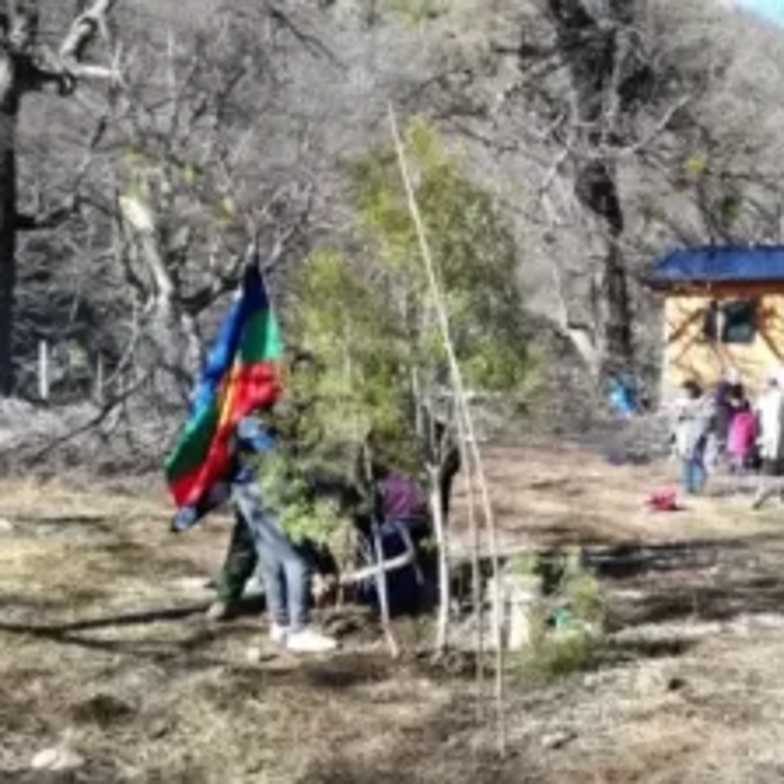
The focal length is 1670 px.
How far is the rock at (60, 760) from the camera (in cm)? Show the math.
Edge pixels: (30, 759), (84, 759)
Real size ≈ 20.9 cm
Size in pixels = 84 − 30 = 54 px
Depth = focal length × real size / size in pixels = 1670 × 20.9 / 54 = 646.4 cm
